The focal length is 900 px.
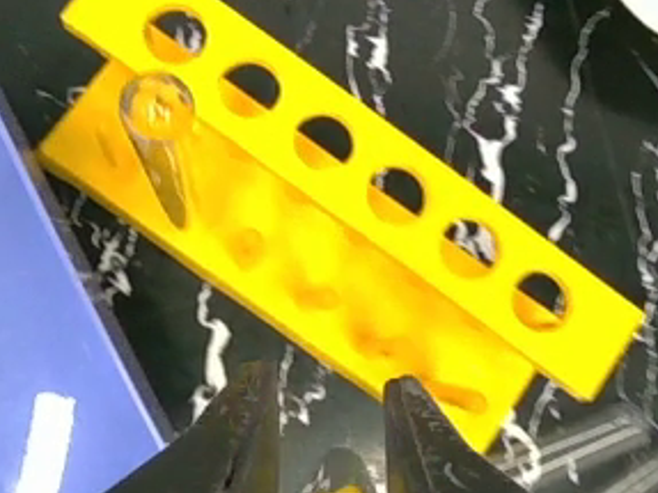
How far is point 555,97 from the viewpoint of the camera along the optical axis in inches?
16.76

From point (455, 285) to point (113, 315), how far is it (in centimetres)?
15.4

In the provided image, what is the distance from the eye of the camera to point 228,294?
0.39 metres

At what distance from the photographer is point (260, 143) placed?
0.31m

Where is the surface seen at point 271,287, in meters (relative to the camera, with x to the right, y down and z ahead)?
(-0.024, 0.018, 0.382)

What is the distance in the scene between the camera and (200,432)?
110mm

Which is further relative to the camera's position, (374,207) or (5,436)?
(5,436)

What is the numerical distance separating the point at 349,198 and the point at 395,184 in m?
0.10

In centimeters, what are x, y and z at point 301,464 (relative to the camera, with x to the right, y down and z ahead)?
(-1.2, 9.6, 38.9)

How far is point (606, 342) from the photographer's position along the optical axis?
12.46 inches

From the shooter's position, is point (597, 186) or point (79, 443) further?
point (597, 186)

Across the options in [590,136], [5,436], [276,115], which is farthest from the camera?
[590,136]

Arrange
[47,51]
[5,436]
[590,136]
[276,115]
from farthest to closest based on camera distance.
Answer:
1. [590,136]
2. [47,51]
3. [5,436]
4. [276,115]

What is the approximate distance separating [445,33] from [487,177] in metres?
0.07

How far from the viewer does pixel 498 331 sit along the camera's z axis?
1.024 ft

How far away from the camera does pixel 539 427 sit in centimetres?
40.3

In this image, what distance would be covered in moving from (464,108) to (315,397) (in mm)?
150

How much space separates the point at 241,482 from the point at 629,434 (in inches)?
13.82

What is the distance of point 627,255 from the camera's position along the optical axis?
419mm

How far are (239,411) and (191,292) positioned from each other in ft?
0.91

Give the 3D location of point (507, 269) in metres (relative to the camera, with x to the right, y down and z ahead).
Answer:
(0.063, 0.008, 0.316)

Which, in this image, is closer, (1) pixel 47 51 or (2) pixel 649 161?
(1) pixel 47 51

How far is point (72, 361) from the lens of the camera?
378 millimetres
